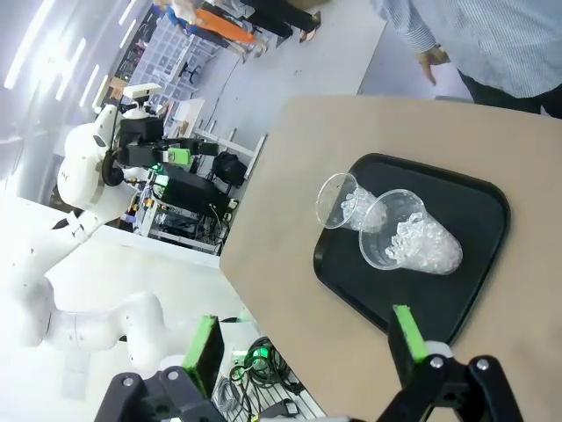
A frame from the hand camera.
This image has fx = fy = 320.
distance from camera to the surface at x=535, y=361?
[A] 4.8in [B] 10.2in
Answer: [B]
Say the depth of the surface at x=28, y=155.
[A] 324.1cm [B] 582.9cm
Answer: [A]
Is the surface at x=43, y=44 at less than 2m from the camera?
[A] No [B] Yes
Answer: [A]
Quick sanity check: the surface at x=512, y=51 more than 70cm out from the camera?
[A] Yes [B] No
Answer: [B]
